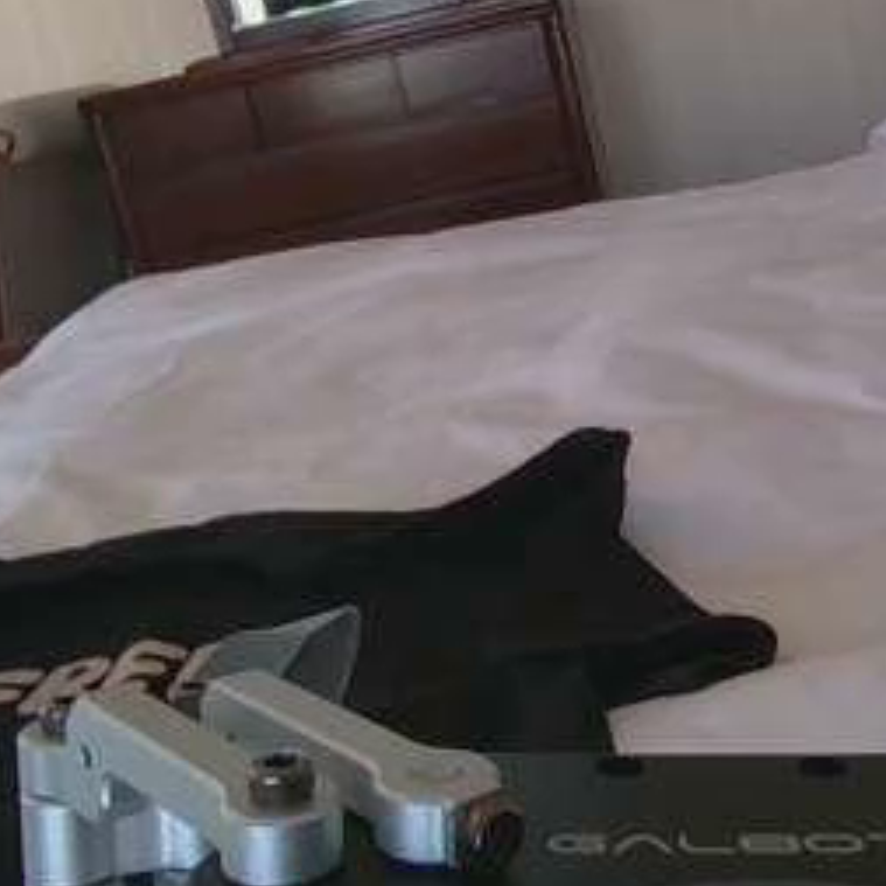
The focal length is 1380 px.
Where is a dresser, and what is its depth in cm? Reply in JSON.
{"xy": [421, 120], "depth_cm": 322.5}
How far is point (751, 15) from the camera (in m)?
3.633
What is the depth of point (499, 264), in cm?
141.4
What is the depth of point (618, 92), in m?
3.687
